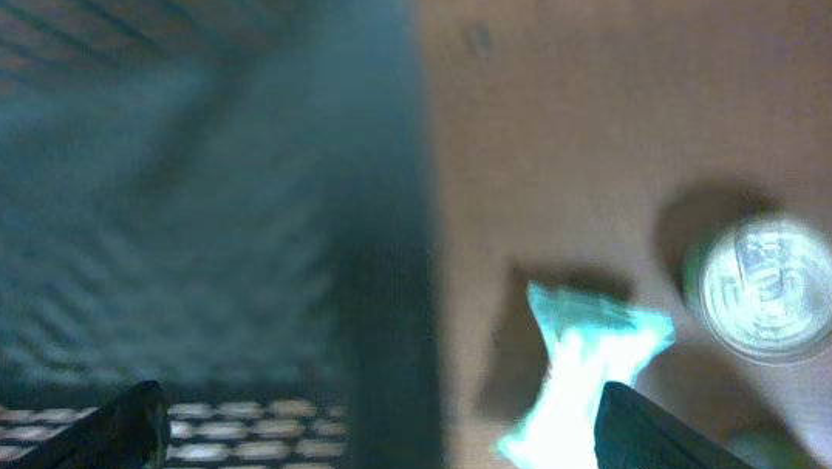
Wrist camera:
From the wrist camera's view, on which side of the gripper, left or right, could another object sit without sharing the pale green packet at [608, 335]'s side?
A: right
B: left
B
Suppose the picture were reflected as in a mirror. Where would the gripper sit relative to the pale green packet at [608, 335], right or left?
A: right
B: left
A
